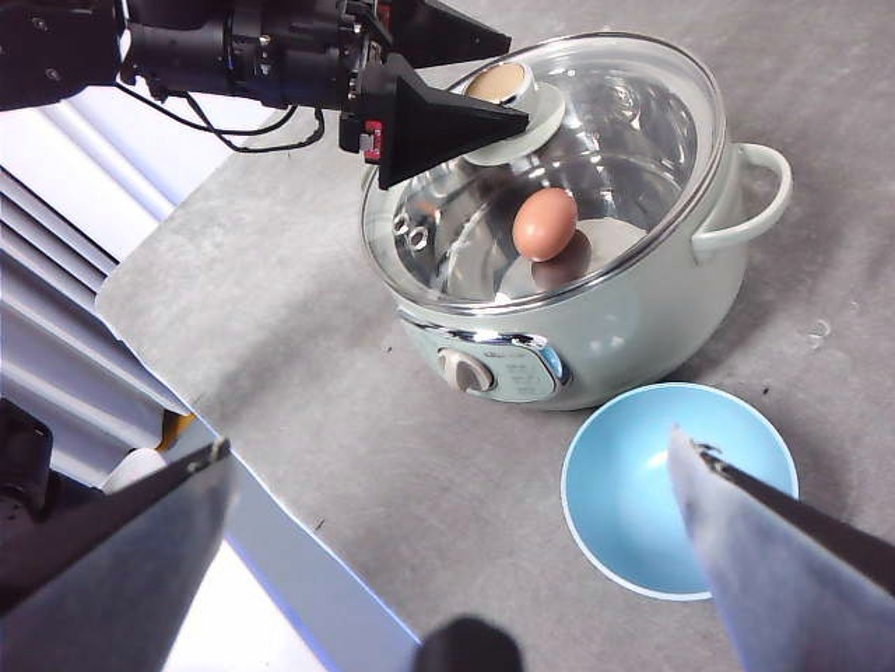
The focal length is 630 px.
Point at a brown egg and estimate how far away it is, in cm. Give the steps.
Location: (546, 223)
Edges: (545, 189), (545, 259)
Apparent size = 259 - 189 = 70 px
Physical size ≈ 5.0 cm
Depth = focal length × physical size / apparent size = 630 × 5.0 / 70 = 45.0 cm
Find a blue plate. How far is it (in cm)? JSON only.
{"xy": [623, 517], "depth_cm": 37.6}
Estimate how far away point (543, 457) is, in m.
0.432
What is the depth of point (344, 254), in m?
0.644
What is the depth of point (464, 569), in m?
0.410
